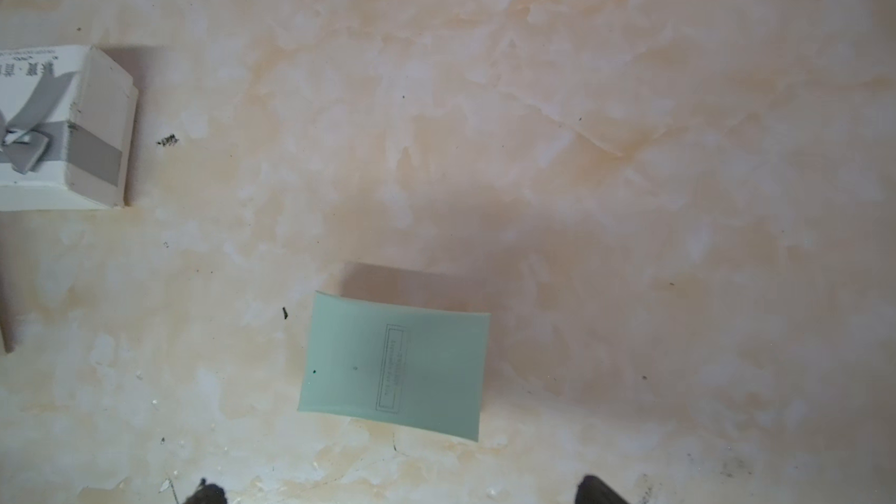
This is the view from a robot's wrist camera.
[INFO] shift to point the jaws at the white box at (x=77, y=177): 6.4 inches left; 2.3 inches up
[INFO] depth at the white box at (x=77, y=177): 6.9 inches
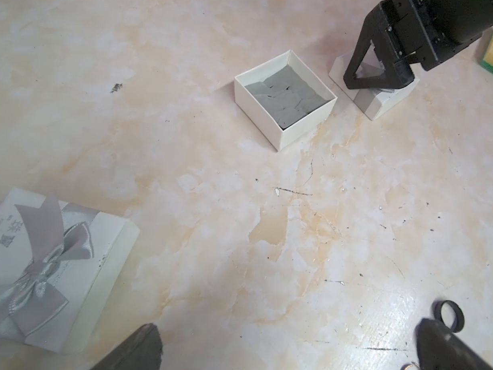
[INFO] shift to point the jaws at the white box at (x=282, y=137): 0.2 inches left; 0.5 inches up
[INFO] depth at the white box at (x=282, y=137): 9.7 inches
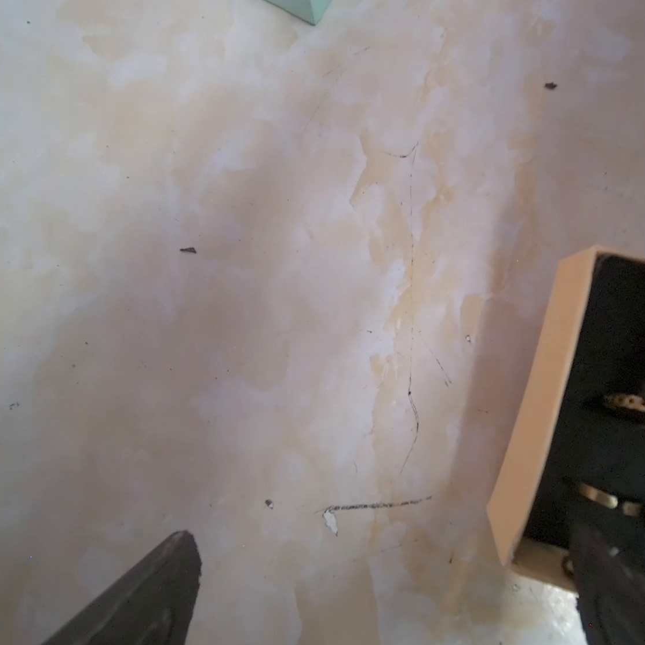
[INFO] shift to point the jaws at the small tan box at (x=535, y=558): 1.6 inches right; 0.3 inches down
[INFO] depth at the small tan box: 4.0 inches
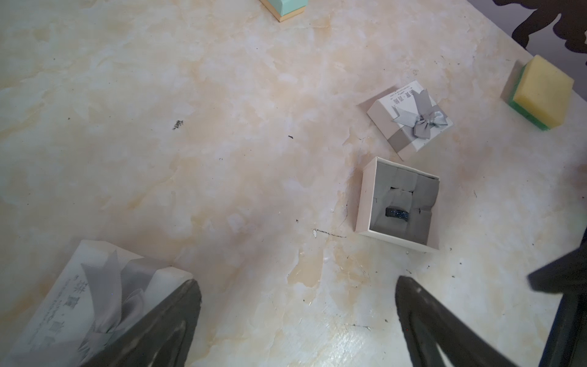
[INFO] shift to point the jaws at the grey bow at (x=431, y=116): 6.4 inches right; 1.4 inches up
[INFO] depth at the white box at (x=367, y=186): 8.6 inches
